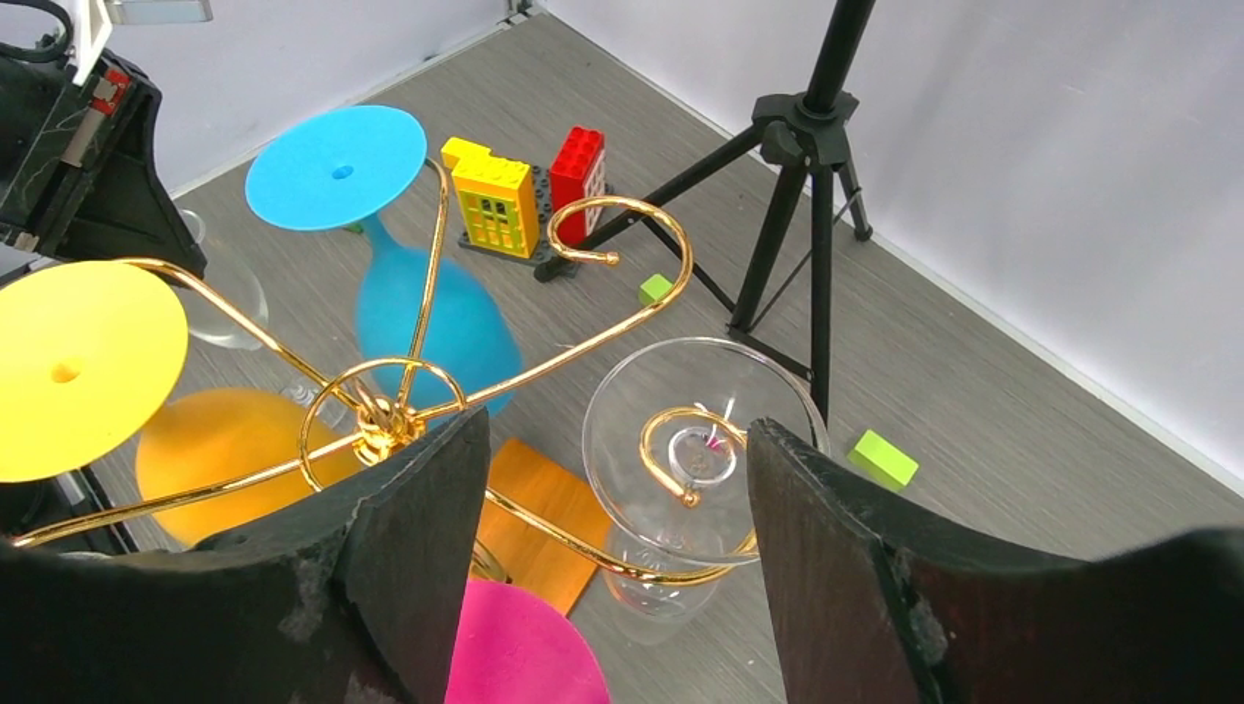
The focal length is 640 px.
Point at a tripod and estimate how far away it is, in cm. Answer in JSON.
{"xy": [797, 131], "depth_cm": 37.7}
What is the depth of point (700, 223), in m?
0.687
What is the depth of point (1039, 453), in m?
0.567
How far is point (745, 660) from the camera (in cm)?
47.5
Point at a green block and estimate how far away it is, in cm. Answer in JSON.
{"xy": [879, 458], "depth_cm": 53.3}
